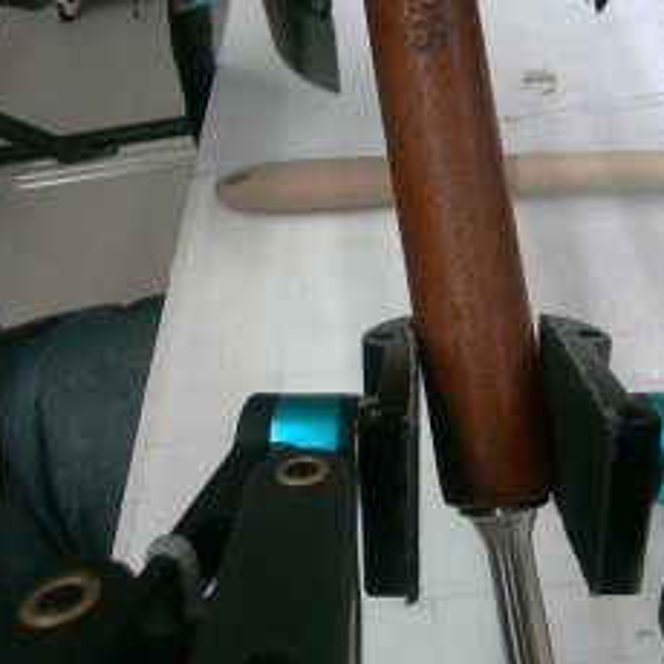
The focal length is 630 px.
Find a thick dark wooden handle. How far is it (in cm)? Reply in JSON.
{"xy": [431, 62], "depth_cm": 9.7}
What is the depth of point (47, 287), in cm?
121.7
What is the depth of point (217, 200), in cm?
28.3
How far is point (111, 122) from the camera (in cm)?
148.5
